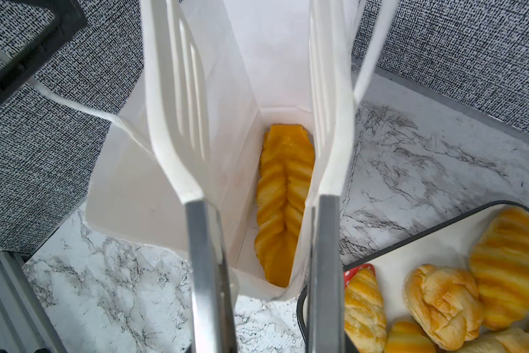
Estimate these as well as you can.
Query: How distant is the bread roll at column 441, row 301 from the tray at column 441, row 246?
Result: The tray at column 441, row 246 and the bread roll at column 441, row 301 are 7.9 centimeters apart.
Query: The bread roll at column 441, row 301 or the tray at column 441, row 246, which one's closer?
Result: Of the tray at column 441, row 246 and the bread roll at column 441, row 301, the shallower in depth is the bread roll.
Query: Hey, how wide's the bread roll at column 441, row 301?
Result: The true width of the bread roll at column 441, row 301 is 8.4 centimeters.
